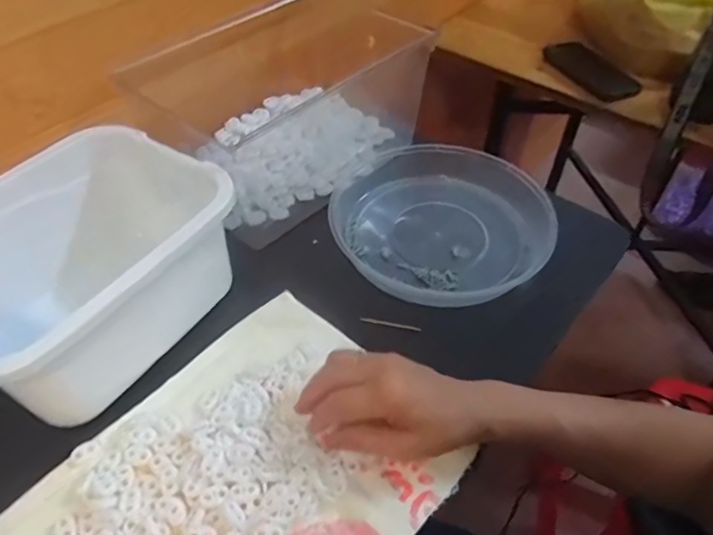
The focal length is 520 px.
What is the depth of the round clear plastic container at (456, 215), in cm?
56.5
